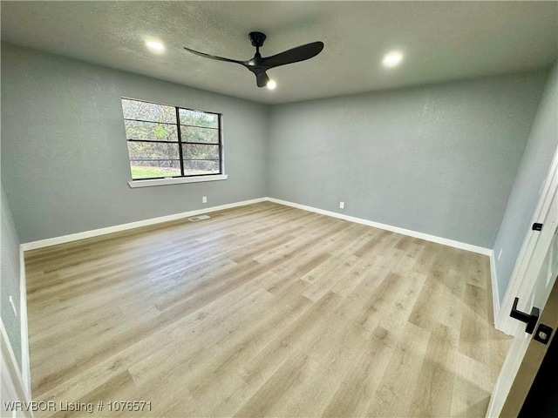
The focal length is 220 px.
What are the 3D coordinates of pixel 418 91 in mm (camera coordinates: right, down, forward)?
(2110, -1779, 3277)

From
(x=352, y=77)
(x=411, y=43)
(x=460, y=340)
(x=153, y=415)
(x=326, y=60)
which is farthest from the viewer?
(x=352, y=77)

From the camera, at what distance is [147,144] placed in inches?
141

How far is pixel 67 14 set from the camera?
1.80m

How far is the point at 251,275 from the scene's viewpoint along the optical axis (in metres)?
2.36

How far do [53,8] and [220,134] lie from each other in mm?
2893

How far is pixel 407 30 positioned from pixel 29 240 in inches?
188

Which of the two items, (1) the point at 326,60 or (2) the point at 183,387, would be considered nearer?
(2) the point at 183,387

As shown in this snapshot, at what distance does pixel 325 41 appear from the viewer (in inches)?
82.3

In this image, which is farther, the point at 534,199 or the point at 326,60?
the point at 326,60

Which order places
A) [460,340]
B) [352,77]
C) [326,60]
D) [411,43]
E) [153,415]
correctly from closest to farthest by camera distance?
1. [153,415]
2. [460,340]
3. [411,43]
4. [326,60]
5. [352,77]

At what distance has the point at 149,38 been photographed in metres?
2.14

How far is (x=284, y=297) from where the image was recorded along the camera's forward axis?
6.64 ft

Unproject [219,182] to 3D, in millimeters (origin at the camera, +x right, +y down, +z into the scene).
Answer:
(-1289, -574, 4664)

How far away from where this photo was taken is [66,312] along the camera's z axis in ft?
5.81

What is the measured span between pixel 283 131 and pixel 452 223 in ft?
12.2

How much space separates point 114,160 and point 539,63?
540 cm

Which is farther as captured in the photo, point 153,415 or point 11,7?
point 11,7

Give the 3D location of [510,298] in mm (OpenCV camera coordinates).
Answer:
(1791, 692, 1672)

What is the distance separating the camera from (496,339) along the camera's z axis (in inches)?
64.4

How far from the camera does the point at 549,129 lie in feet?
5.99

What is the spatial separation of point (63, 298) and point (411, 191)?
15.0ft

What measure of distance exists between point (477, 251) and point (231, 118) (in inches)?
191
